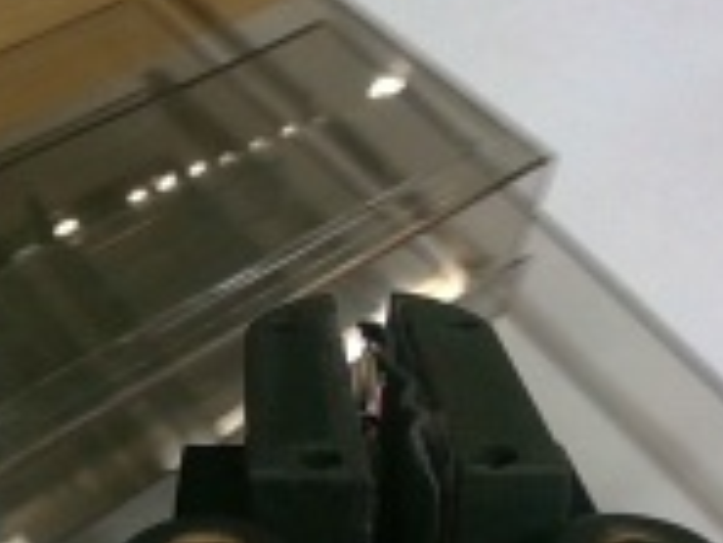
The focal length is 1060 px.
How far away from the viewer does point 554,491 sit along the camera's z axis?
0.078 m

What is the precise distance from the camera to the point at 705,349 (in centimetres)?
31.3

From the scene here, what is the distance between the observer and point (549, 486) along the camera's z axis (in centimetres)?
7.8

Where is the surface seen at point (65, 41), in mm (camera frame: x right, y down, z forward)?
(-78, -60, 276)

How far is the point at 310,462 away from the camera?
81 mm

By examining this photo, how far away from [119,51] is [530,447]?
230 mm

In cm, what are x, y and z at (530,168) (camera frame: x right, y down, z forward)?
(3.1, -1.9, 20.2)

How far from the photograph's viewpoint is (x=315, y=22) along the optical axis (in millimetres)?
232

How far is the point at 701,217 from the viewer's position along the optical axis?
347 mm

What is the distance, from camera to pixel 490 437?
82 millimetres

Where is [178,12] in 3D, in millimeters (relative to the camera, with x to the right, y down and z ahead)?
(-48, -67, 276)

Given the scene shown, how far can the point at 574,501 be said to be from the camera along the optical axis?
81 millimetres

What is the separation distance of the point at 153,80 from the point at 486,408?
22.6 cm

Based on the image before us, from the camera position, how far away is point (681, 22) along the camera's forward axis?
1.349 ft
